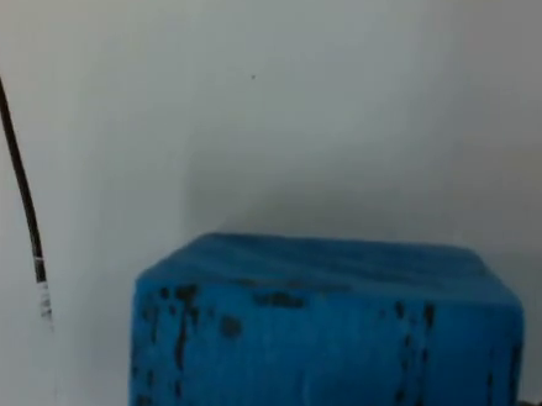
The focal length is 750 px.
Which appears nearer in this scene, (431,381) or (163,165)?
(431,381)

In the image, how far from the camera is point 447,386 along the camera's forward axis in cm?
9.2

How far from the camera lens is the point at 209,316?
0.323 ft

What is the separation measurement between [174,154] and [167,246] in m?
0.018

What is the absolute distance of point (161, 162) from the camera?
14.6 centimetres

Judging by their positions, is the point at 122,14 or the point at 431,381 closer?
the point at 431,381

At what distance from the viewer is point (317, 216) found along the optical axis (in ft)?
0.469

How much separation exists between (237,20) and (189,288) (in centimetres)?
6.4

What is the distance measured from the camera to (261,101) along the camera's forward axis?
0.143 m

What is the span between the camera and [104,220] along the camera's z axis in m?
0.148

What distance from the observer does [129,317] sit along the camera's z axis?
148mm

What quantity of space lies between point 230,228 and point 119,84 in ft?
0.115

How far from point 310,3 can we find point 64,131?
5.3cm

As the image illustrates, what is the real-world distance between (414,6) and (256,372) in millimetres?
75

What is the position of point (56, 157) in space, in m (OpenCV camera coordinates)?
(-0.042, -0.009, 0.148)

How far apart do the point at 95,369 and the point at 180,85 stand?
59 mm

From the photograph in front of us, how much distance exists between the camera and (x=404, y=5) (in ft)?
0.457

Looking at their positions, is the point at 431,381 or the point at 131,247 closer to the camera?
the point at 431,381

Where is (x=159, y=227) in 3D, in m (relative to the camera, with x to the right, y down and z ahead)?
(-0.022, 0.005, 0.146)

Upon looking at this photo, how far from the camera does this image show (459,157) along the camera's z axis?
0.139m

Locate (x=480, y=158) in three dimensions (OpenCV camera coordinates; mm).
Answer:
(38, -8, 139)
